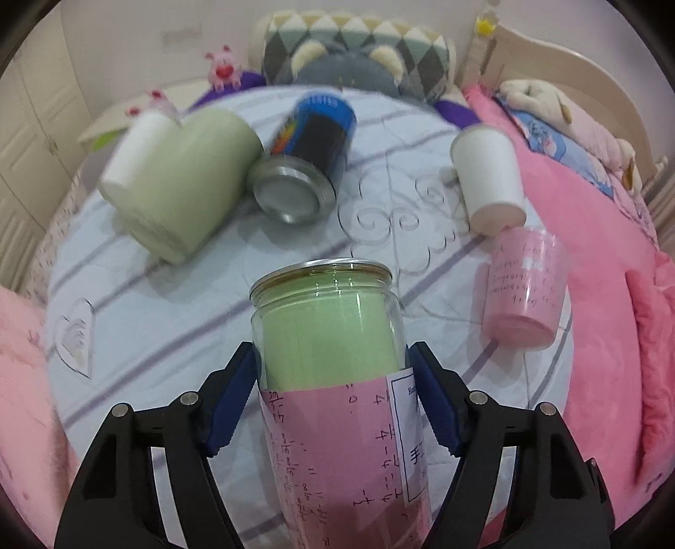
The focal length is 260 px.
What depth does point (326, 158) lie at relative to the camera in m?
0.159

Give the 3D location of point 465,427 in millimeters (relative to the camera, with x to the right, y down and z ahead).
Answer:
(40, 45, 61)

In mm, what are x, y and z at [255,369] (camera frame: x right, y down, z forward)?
(-33, 41, 107)

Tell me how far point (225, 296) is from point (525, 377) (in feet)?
0.722

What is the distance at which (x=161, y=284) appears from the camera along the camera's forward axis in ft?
0.521

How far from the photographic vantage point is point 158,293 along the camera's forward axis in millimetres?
155

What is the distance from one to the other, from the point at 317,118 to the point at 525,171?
65.7 centimetres

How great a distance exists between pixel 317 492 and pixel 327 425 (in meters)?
0.026

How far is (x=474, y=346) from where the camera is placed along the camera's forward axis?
6.01 inches

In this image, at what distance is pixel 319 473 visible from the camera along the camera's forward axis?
70mm

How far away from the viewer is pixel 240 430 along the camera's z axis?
0.404ft

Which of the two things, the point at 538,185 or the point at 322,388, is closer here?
the point at 322,388

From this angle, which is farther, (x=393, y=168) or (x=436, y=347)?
(x=393, y=168)

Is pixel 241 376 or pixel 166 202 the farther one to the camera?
pixel 166 202

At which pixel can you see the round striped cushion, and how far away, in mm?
[177,313], 151 mm

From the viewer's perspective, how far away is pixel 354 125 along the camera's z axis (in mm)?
201

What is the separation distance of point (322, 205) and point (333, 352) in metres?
0.109

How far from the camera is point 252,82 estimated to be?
2.091ft
